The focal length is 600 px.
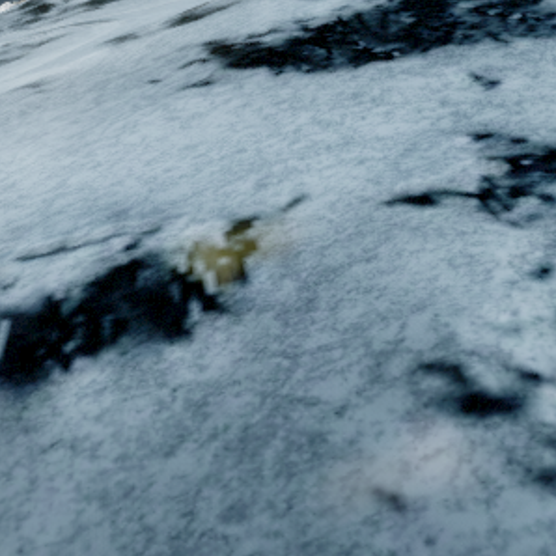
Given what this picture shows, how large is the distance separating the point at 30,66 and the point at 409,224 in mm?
3240

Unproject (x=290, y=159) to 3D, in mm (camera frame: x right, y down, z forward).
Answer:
(31, -254, 1358)

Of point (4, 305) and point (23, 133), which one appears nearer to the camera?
point (4, 305)

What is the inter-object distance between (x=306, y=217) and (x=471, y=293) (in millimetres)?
363

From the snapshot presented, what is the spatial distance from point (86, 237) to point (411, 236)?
0.62 metres

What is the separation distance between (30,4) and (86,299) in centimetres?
752

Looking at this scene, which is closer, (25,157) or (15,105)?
(25,157)

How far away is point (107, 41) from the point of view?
3321 millimetres

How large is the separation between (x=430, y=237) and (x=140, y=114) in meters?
1.18

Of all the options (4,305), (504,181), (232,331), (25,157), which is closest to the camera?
(232,331)

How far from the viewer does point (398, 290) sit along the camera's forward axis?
88 cm

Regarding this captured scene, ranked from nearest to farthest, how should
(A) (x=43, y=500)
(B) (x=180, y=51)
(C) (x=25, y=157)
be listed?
(A) (x=43, y=500) < (C) (x=25, y=157) < (B) (x=180, y=51)

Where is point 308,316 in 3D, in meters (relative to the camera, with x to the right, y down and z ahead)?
(0.05, 0.06, 0.89)

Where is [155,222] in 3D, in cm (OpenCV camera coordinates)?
(-23, -10, 119)

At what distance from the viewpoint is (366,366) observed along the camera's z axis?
0.77m

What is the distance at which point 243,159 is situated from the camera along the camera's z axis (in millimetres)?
1407

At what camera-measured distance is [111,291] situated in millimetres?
1015

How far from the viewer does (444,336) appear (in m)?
0.78

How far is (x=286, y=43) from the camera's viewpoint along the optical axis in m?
2.09

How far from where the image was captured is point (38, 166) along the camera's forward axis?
1.71 metres

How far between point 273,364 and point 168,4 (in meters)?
5.46

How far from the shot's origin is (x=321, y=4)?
2.49m

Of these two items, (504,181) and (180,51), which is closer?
(504,181)
